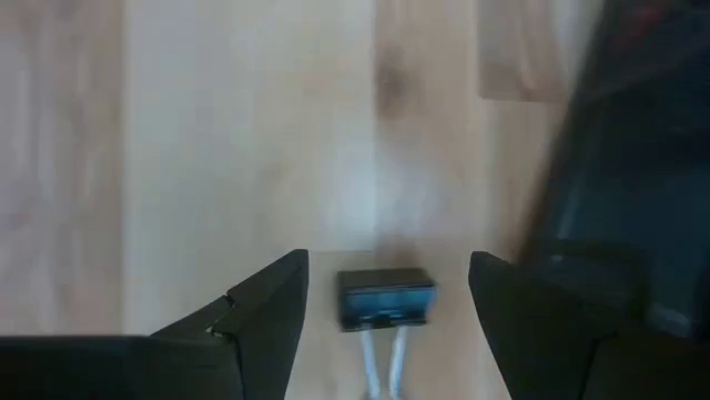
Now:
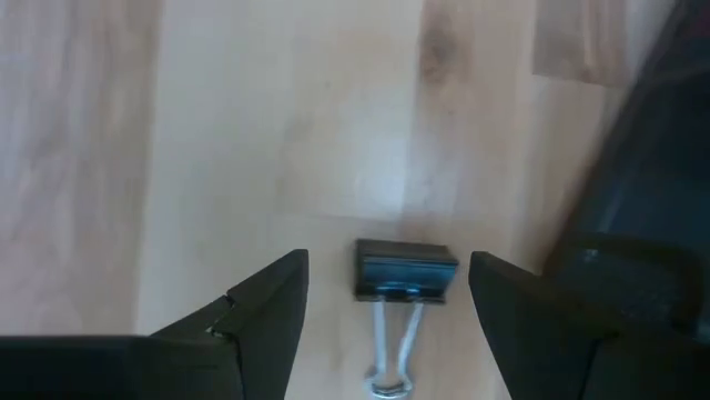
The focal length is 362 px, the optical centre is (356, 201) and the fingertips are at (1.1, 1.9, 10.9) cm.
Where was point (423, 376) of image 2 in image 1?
[414, 395]
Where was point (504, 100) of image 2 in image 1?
[457, 125]
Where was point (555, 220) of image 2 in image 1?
[519, 232]
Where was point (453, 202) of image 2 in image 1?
[423, 226]
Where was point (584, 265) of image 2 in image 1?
[551, 270]
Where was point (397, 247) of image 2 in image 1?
[376, 275]
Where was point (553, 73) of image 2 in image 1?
[497, 96]
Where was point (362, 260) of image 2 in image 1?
[345, 292]
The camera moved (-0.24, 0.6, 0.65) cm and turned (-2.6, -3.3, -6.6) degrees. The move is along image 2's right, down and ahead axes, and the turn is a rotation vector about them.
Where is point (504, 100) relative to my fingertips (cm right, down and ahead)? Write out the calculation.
In image 1: (457, 125)
Lens distortion: small
Corrected for the turn = (457, 125) rotated by (2.6, 3.3, 6.6) degrees = (490, 120)
Parallax in y = 120 − 100 = 20 px
Pixels from centre = 120 − 201 = -81 px
Depth = (focal length × move down − pixels from centre × move ahead) / parallax = (362 × 0.6 − (-81) × 0.65) / 20 = (217.2 − (-52.65)) / 20 = 269.85 / 20 = 13.5 cm
Right of the camera = (x − centre x) × depth / focal length = (504 − 356) × 13.5 / 362 = 5.5 cm
Down from the camera = (y − centre y) × depth / focal length = (100 − 201) × 13.5 / 362 = -3.8 cm
Offset = (right, down, depth) − fingertips = (5.5, -3.8, 13.5) − (1.1, 1.9, 10.9) = (4.4, -5.7, 2.6) cm
Between the fingers? no
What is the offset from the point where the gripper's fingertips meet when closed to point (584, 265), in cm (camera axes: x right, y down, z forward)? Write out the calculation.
In image 1: (551, 270)
Lens distortion: small
Corrected for the turn = (551, 270) rotated by (2.6, 3.3, 6.6) degrees = (568, 279)
Parallax in x = 568 − 584 = -16 px
Pixels from centre = 568 − 356 = 212 px
Depth = (focal length × move right − pixels from centre × move ahead) / parallax = (362 × (-0.24) − 212 × 0.65) / (-16) = (-86.88 − 137.8) / (-16) = -224.68 / (-16) = 14.0 cm
Right of the camera = (x − centre x) × depth / focal length = (584 − 356) × 14.0 / 362 = 8.8 cm
Down from the camera = (y − centre y) × depth / focal length = (265 − 201) × 14.0 / 362 = 2.5 cm
Offset = (right, down, depth) − fingertips = (8.8, 2.5, 14.0) − (1.1, 1.9, 10.9) = (7.7, 0.6, 3.1) cm
Between the fingers? no
